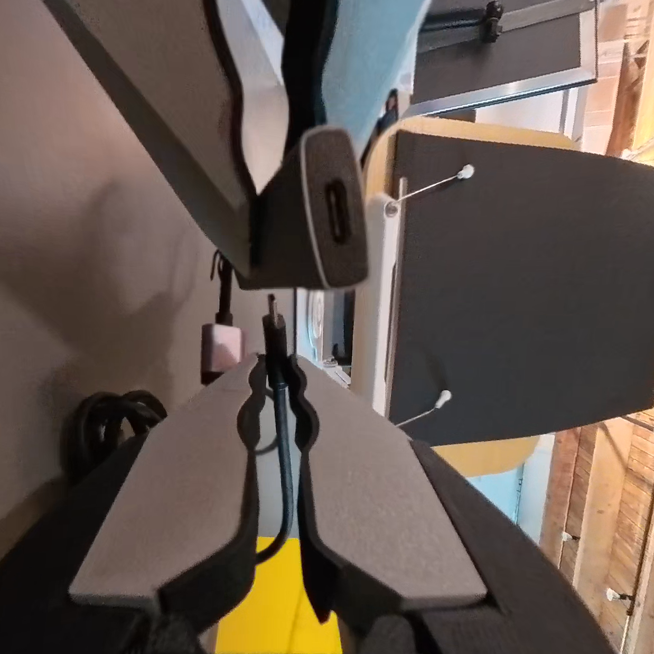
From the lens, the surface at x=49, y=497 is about 12 centimeters away.
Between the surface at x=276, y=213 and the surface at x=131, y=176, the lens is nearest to the surface at x=276, y=213.
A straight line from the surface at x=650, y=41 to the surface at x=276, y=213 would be 637 centimeters long.
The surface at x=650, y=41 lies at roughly 502 centimeters from the camera.
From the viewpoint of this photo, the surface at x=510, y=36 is 84 centimeters away.
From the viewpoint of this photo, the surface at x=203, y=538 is 7 centimeters away.
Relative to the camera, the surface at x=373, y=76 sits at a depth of 9 centimeters.
